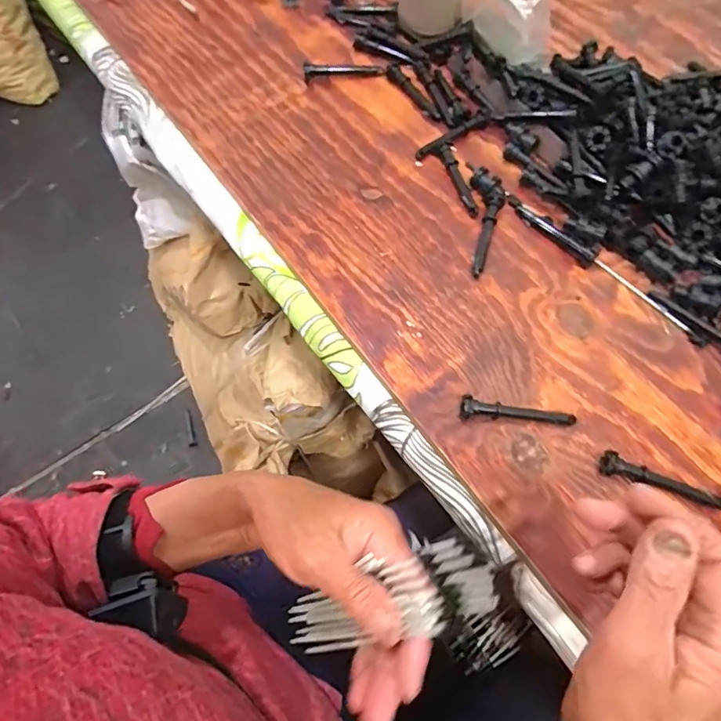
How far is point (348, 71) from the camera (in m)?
0.580
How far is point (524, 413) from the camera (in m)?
0.399
